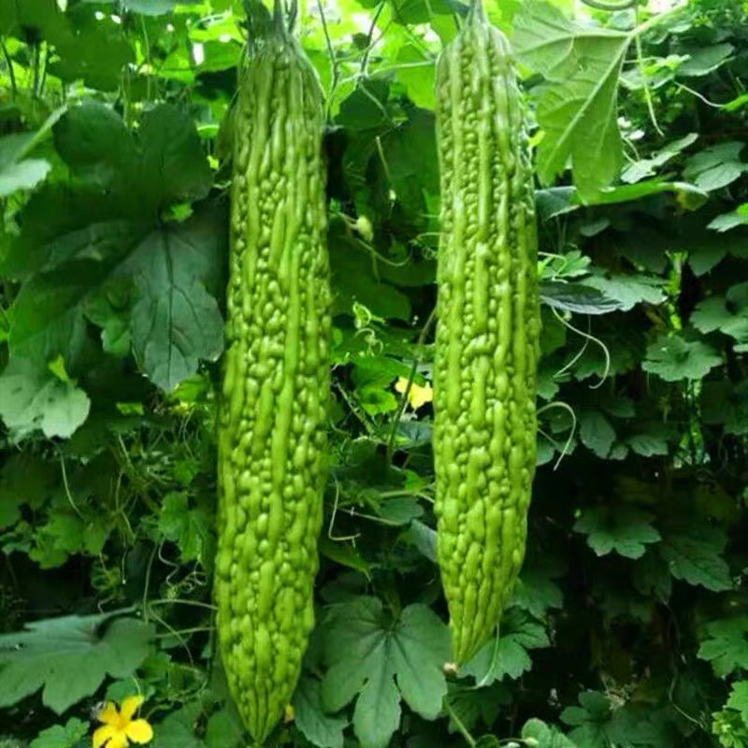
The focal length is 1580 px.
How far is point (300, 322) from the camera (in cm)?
73.6
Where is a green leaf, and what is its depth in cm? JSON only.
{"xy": [175, 300], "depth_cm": 75.6}
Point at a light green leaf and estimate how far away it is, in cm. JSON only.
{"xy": [617, 530], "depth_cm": 112.6}
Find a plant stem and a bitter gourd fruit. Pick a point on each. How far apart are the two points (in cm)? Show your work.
Plant stem: at (409, 385), depth ≈ 89.9 cm
Bitter gourd fruit: at (270, 379), depth ≈ 73.1 cm
Gap in the image plane ≈ 6.8 cm
Depth gap = 89.9 − 73.1 = 16.8 cm
Total distance = √(gap in the image plane² + depth gap²) = √(6.8² + 16.8²) = 18.1 cm
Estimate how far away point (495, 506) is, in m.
0.722
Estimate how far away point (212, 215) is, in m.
0.785
